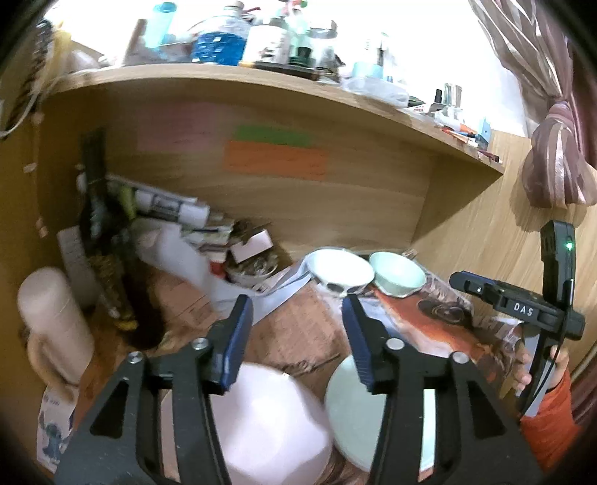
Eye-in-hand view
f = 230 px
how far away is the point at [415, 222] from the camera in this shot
approximately 598 mm
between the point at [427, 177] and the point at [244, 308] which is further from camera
the point at [427, 177]
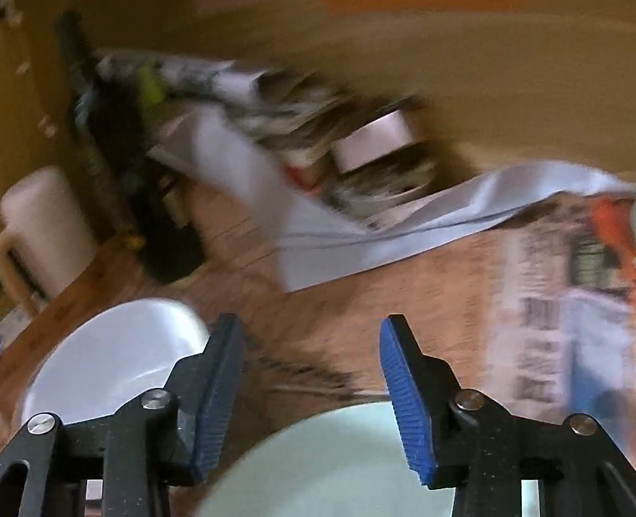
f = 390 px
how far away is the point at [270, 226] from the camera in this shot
approximately 373 mm
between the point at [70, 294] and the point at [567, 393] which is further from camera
the point at [70, 294]
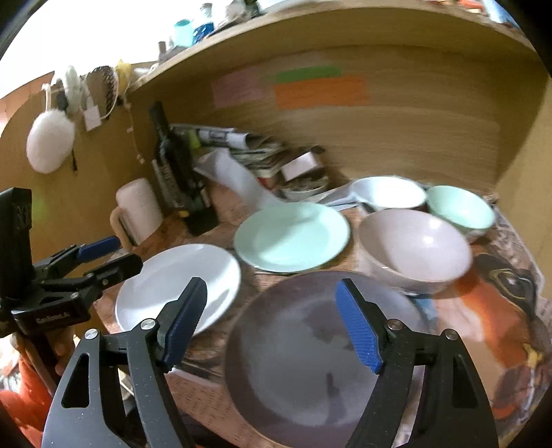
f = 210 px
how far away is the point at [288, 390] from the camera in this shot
approximately 149 mm
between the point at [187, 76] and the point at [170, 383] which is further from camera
the point at [187, 76]
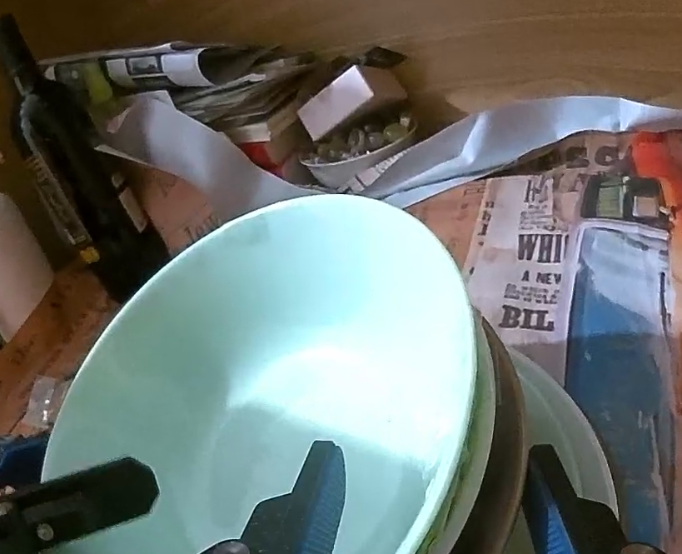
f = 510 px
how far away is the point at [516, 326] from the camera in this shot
approximately 250 mm
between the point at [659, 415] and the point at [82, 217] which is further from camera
the point at [82, 217]
